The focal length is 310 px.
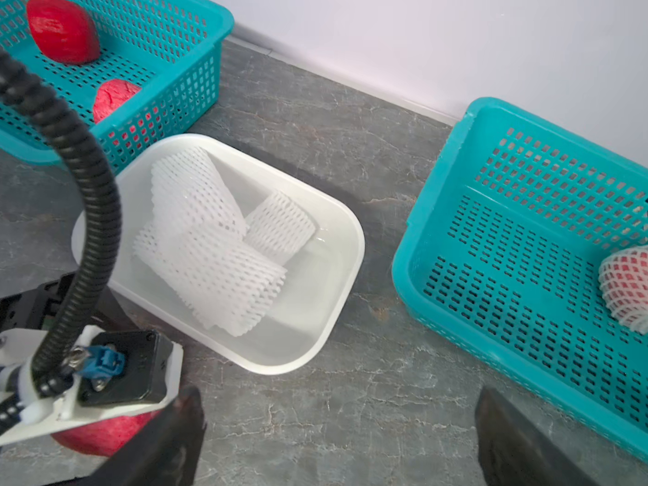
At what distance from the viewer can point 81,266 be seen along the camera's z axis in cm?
9.9

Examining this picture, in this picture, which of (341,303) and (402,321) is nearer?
(341,303)

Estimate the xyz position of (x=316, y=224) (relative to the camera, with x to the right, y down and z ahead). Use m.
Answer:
(-0.007, -0.020, 0.341)

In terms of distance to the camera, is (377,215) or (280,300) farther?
(377,215)

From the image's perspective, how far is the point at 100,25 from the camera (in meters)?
0.458

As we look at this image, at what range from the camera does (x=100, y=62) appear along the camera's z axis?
45.1cm

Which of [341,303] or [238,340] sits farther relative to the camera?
[238,340]

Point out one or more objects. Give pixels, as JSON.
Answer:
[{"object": "white tub", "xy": [341, 267]}]

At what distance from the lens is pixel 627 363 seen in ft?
1.076

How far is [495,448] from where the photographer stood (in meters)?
0.083

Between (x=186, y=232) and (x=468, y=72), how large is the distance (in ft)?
1.338

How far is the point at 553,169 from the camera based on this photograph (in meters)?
0.344

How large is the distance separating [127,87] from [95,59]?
167mm

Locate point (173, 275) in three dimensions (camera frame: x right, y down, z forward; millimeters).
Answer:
(-131, 26, 279)

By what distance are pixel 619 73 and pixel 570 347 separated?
307 mm

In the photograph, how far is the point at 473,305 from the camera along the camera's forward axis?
342mm

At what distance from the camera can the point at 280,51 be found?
51.3 cm

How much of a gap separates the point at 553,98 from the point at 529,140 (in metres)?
0.118
